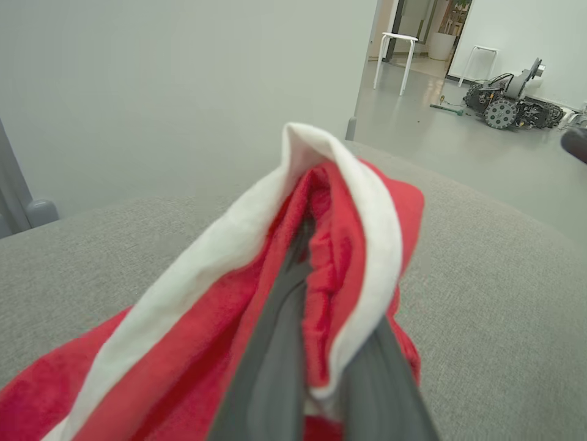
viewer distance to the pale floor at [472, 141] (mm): 2145
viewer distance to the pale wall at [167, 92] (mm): 577
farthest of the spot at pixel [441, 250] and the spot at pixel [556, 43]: spot at pixel [556, 43]
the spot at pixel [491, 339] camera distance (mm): 232
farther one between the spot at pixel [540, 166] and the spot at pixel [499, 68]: spot at pixel [499, 68]
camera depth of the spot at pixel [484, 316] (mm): 248
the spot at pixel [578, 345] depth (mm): 241
